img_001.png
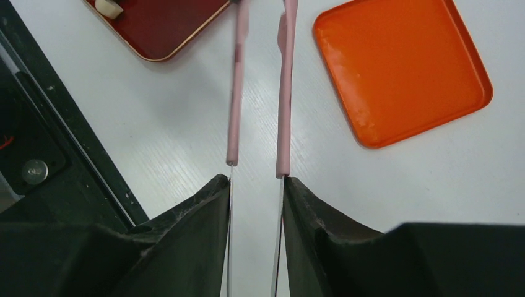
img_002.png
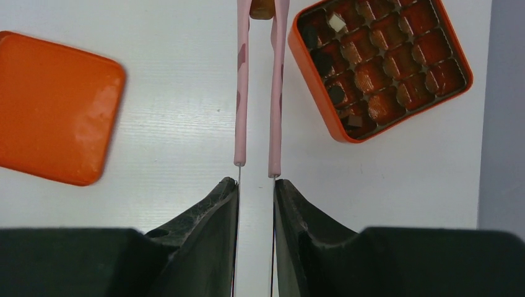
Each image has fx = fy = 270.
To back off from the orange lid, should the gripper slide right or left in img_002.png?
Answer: right
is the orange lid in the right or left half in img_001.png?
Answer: right
